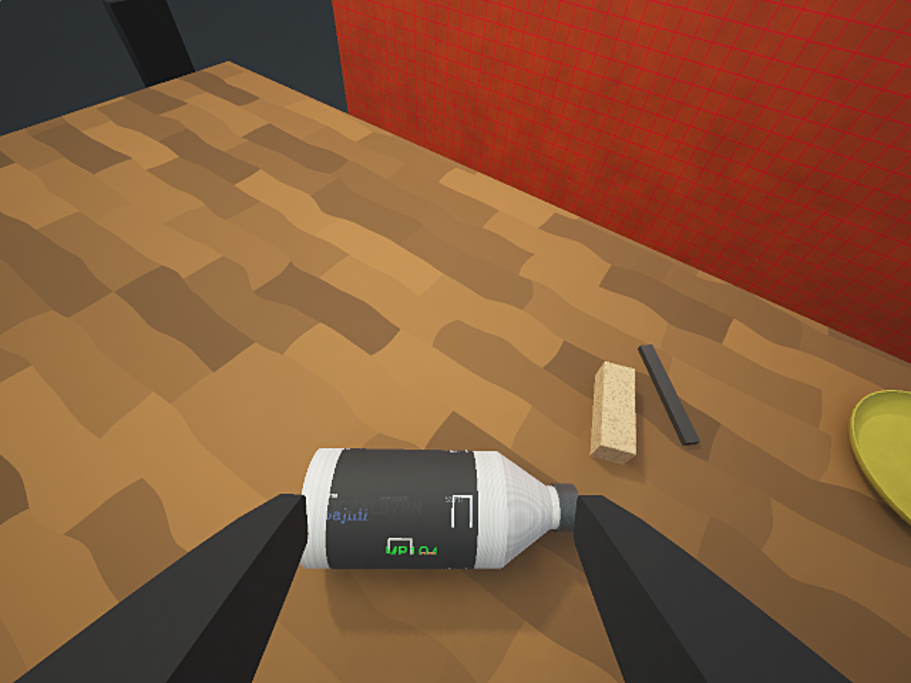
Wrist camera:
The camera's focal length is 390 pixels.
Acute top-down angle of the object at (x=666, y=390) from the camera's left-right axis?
around 83 degrees
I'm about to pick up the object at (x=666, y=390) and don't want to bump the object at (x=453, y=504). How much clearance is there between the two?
around 5 inches
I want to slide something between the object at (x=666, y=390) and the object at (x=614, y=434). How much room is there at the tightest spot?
around 1 inch
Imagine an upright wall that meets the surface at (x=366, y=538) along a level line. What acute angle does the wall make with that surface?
around 48 degrees
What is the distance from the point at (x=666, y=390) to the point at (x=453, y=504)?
around 9 inches
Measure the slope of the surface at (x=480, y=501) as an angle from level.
around 8 degrees
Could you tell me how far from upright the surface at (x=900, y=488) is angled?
around 90 degrees
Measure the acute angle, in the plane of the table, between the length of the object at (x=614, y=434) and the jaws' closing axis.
around 75 degrees
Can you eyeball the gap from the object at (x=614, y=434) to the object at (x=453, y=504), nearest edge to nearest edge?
around 2 inches
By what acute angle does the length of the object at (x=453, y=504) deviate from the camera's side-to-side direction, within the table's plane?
around 0 degrees
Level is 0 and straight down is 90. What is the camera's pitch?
around 54 degrees
